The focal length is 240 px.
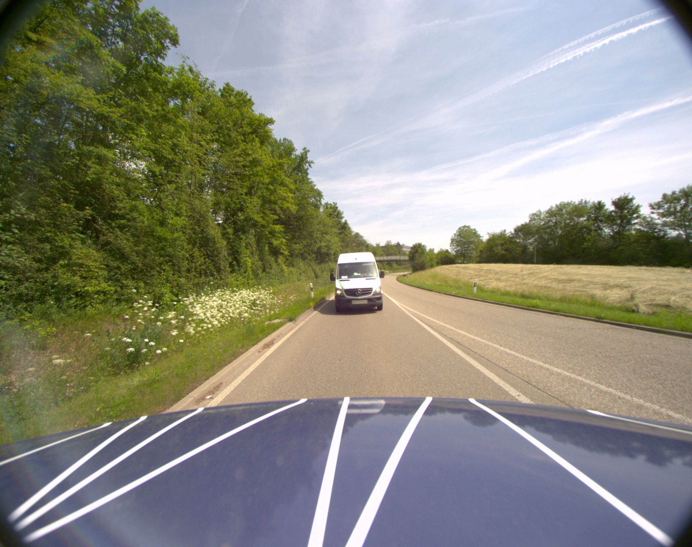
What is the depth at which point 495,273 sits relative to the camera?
23159mm

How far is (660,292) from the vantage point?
10.1 meters

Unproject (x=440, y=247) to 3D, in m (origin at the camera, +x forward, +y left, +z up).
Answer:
(67.84, -26.06, 8.10)

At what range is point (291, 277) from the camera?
2118 centimetres

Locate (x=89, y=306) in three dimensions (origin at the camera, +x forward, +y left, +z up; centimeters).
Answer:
(586, 621, -74)

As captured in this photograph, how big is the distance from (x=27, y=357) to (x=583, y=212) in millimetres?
59460

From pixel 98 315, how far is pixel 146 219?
3.47 m

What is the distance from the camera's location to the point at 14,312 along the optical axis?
4.76m

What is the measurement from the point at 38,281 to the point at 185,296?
3.41 meters

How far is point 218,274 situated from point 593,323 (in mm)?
13556

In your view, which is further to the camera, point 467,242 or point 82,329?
point 467,242

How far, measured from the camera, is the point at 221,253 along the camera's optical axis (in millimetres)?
10713

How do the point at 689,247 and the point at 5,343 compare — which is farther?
the point at 689,247

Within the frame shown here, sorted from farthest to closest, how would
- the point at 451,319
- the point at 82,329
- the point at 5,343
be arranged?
1. the point at 451,319
2. the point at 82,329
3. the point at 5,343

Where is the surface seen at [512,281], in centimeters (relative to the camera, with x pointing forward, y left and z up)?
(1873, -1274, -40)

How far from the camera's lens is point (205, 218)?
10.1 m

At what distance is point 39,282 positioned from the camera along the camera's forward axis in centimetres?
537

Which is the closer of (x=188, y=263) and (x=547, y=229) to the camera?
(x=188, y=263)

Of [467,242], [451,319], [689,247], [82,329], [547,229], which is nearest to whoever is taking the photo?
[82,329]

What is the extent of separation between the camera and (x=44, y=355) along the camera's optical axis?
4533 mm

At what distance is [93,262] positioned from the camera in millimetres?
6184

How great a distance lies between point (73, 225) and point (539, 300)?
16.6 metres

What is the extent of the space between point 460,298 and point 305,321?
9.51 metres
